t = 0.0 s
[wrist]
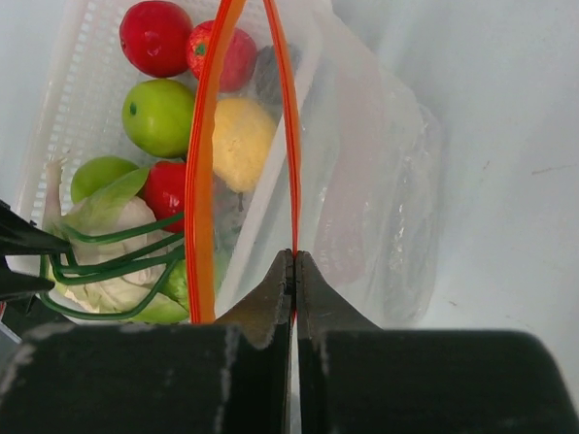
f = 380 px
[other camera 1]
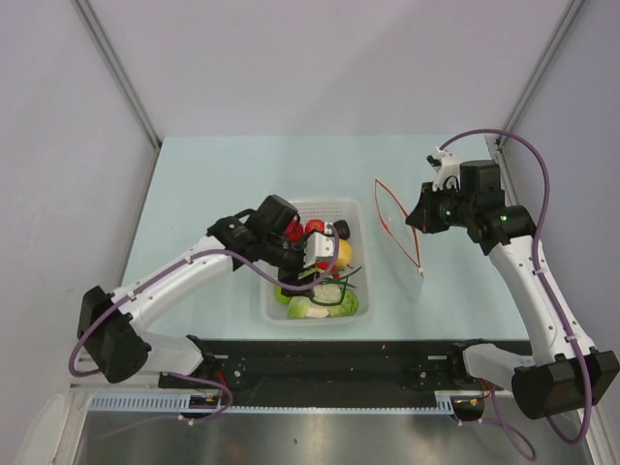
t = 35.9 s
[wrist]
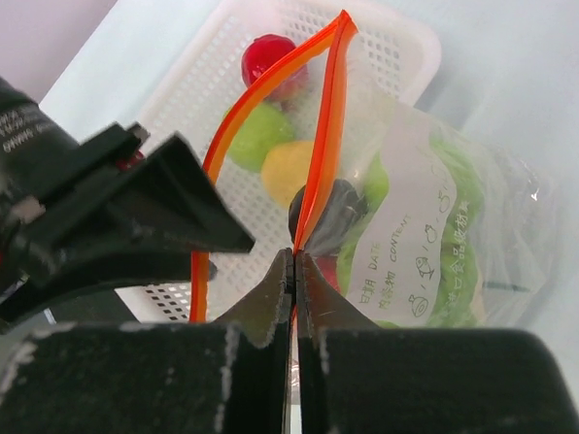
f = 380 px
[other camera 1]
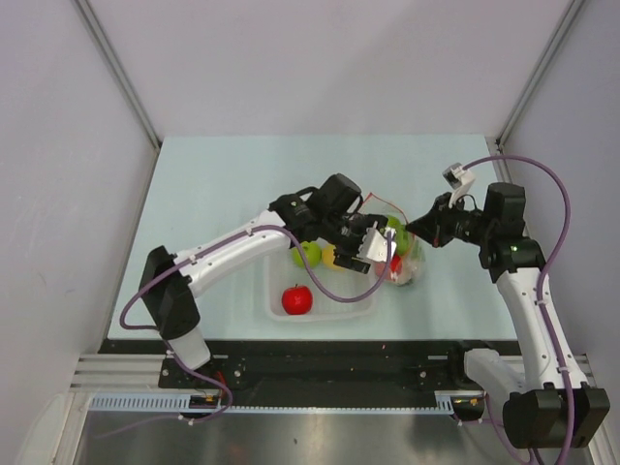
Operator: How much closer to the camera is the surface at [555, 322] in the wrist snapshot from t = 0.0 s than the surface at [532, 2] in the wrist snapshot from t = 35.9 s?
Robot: 7 cm
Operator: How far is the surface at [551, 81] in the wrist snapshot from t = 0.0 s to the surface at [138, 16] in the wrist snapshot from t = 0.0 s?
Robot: 37 cm
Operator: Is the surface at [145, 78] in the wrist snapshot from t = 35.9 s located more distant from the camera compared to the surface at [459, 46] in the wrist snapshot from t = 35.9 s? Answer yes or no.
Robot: yes
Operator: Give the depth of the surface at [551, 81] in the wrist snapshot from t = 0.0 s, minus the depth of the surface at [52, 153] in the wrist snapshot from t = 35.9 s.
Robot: 15 cm
